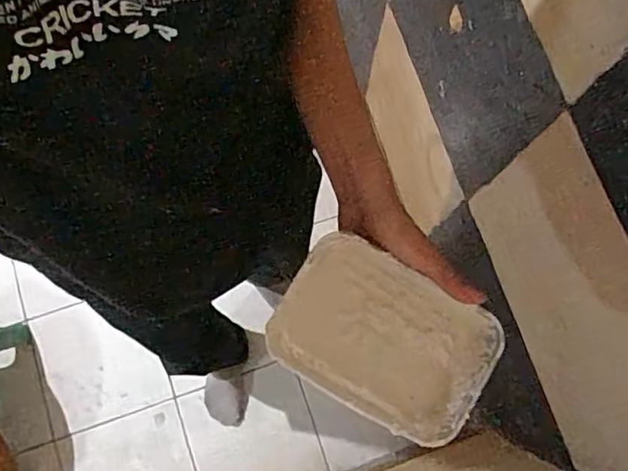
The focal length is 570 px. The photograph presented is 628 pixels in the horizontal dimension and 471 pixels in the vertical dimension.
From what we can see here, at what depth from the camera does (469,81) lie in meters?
0.776

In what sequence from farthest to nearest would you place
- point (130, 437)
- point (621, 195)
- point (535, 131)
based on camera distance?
point (130, 437) → point (535, 131) → point (621, 195)

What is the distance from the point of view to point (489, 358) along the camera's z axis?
0.466 m

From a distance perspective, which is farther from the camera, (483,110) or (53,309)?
(53,309)

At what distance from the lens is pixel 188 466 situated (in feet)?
4.414

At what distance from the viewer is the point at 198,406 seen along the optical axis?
54.21 inches

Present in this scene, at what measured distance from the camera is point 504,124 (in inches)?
28.51

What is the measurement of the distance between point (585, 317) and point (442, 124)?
39.7cm

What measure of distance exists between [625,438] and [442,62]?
553mm

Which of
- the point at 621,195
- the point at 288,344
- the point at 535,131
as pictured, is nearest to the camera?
the point at 288,344

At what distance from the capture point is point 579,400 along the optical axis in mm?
758

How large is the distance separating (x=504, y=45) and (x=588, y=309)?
0.324m

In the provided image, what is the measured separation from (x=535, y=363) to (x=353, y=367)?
1.499 feet

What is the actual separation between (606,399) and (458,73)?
0.464 meters

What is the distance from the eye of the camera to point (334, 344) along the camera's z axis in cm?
51.6

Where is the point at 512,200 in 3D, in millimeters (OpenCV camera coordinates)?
(272, -48, 778)

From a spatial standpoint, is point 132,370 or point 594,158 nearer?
point 594,158

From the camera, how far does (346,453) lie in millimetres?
1318

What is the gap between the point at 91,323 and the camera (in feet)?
4.769

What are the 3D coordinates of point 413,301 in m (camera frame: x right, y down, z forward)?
(0.088, 0.059, 0.510)

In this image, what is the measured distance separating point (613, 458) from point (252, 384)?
851 millimetres

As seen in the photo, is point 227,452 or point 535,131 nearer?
point 535,131

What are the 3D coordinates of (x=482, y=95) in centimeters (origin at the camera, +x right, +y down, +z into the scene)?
(22.5, -18.7, 75.7)
